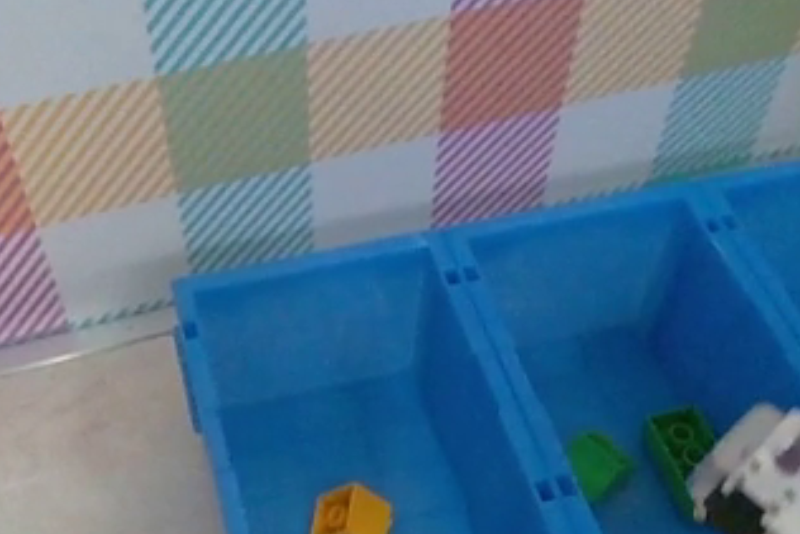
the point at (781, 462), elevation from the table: 22.2 cm
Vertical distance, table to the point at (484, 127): 7.6 cm
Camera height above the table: 51.5 cm
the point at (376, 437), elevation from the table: 0.0 cm
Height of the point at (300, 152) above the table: 8.9 cm
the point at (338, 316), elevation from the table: 7.0 cm
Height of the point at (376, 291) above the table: 8.5 cm
